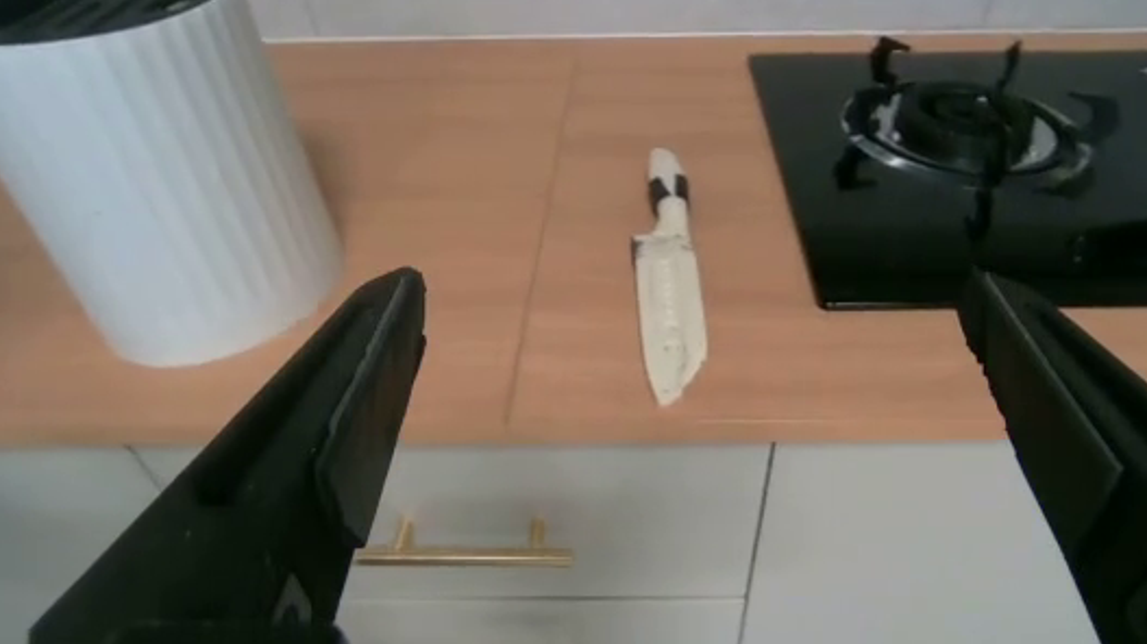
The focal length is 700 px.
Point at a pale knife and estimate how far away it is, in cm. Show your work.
Location: (667, 290)
Endpoints: (637, 280), (699, 272)
Size in pixels = √((699 − 637)² + (280 − 272)²) = 63 px
True size ≈ 4.2 cm
Depth = focal length × true size ÷ size in pixels = 700 × 4.2 ÷ 63 = 46.7 cm
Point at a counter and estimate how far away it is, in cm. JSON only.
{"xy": [453, 244], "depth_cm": 52.3}
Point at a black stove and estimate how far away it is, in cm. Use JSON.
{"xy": [1041, 201], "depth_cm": 54.8}
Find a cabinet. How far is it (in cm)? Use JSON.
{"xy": [934, 549], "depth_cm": 52.7}
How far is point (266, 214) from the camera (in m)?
0.411
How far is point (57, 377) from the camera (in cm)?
42.7
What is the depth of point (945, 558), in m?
0.540
